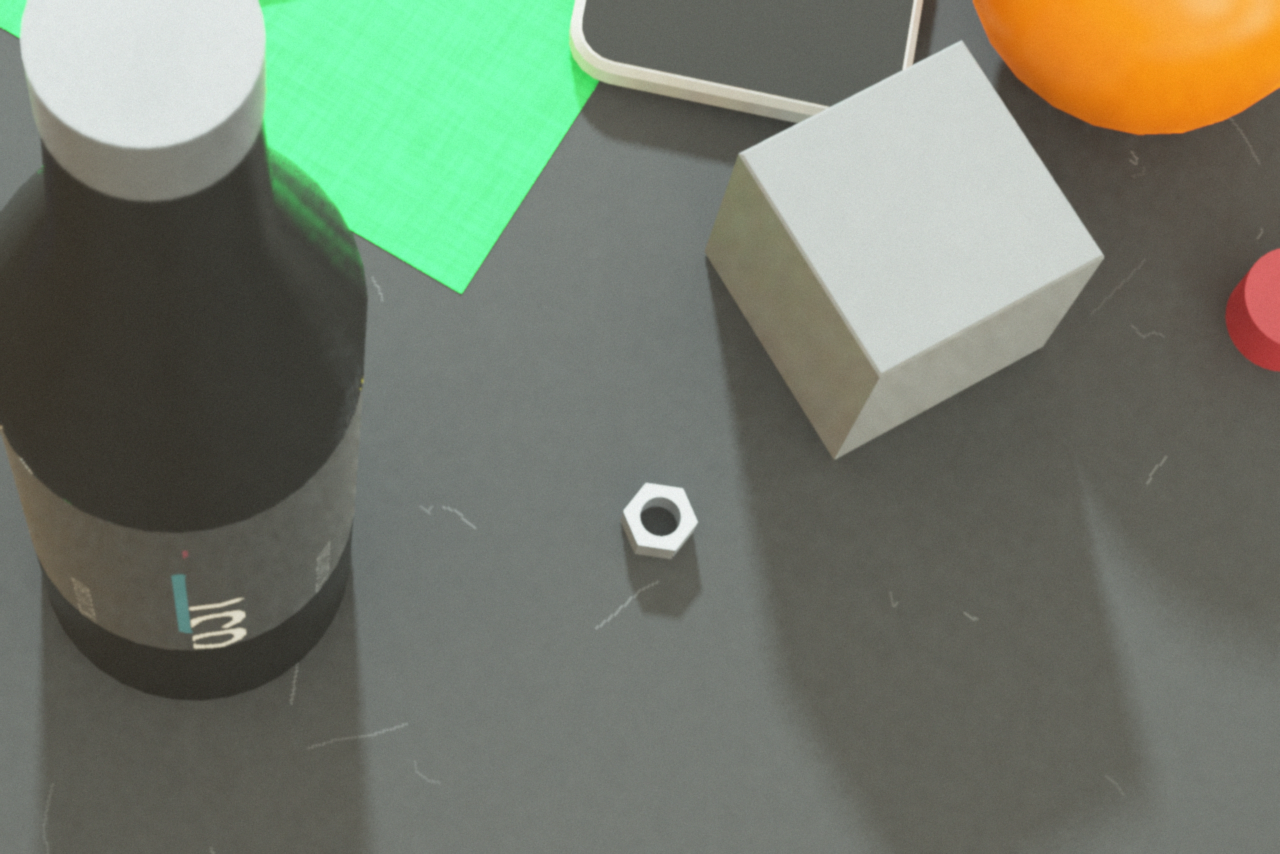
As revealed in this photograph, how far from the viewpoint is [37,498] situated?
0.49 m

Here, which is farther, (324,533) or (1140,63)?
(1140,63)

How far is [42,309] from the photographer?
43.1cm

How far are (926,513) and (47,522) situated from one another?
0.19 meters

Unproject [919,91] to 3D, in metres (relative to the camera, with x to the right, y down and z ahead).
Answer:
(0.054, -0.065, 0.584)

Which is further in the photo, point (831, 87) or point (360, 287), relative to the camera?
point (831, 87)

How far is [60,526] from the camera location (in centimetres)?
49.2

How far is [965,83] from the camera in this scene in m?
0.58

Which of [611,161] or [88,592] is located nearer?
[88,592]

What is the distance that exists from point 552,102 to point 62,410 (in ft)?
0.69

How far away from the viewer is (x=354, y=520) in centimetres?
59.8

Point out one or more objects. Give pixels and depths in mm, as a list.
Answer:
- bottle (177,351): 428 mm
- nut (668,502): 601 mm

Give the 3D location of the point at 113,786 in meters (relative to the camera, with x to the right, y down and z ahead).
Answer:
(-0.100, 0.069, 0.576)

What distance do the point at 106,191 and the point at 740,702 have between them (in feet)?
0.80

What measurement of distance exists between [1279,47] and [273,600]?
228 millimetres

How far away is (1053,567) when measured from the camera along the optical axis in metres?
0.61

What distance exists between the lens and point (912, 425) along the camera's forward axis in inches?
24.28

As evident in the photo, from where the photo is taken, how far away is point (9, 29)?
62.2 cm
